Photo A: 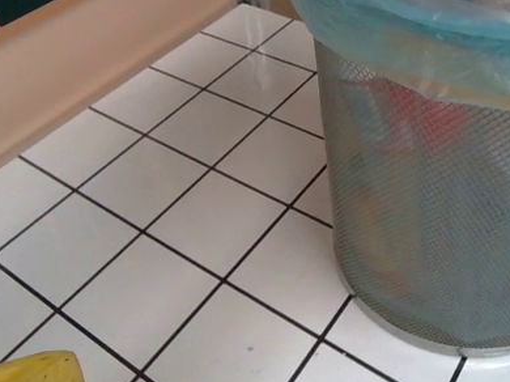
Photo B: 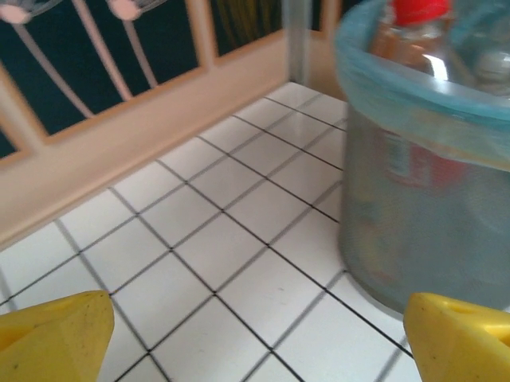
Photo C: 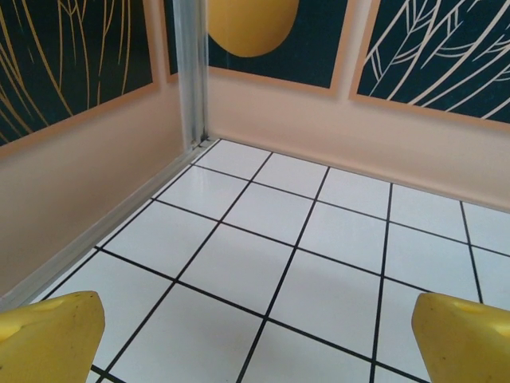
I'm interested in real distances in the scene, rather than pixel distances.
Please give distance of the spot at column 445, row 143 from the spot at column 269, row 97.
approx 28.4 cm
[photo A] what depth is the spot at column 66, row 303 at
Estimated at 45.6 cm.
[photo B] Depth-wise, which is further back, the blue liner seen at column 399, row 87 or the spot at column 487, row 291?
Probably the spot at column 487, row 291.
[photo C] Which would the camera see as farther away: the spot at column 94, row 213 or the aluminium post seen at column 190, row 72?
The aluminium post seen at column 190, row 72 lies farther out.
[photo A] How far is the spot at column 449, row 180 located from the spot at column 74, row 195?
The distance is about 41.1 cm.
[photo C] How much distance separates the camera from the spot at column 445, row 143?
Maybe 47.0 cm.
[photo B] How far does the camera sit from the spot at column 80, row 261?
About 45.8 cm.
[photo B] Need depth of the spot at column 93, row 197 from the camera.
Around 55.0 cm.
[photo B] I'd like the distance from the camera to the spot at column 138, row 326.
Its depth is about 38.2 cm.
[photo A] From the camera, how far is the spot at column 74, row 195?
It's 54.4 cm away.
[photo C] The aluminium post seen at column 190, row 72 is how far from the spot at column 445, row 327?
Around 54.4 cm.
